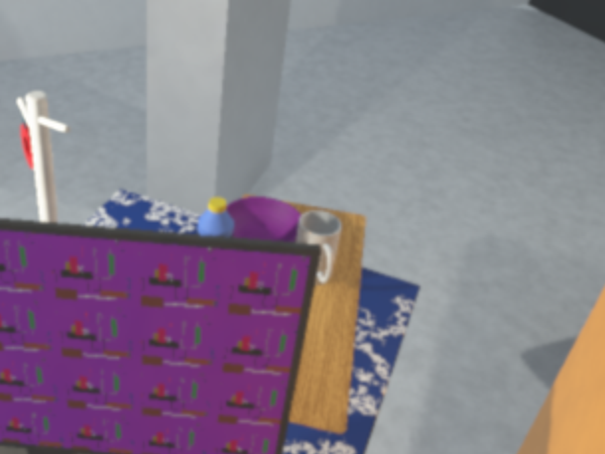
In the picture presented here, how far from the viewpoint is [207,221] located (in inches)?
46.63

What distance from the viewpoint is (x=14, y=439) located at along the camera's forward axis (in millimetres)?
774

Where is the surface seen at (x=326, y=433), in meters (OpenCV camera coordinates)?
(0.029, 0.294, 1.022)

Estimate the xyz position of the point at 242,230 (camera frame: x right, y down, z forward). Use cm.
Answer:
(-11.9, 0.8, 135.6)

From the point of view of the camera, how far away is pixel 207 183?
2515 millimetres

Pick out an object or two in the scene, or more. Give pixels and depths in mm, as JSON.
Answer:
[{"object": "monitor", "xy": [38, 355], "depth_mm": 690}, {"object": "bowl", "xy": [264, 219], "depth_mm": 1384}]

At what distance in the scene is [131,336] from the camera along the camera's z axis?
2.216 ft

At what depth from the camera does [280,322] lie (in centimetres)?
66.9

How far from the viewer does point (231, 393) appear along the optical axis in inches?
28.79

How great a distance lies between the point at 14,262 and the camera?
612 millimetres

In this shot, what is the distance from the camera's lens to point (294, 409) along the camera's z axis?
1.044 m
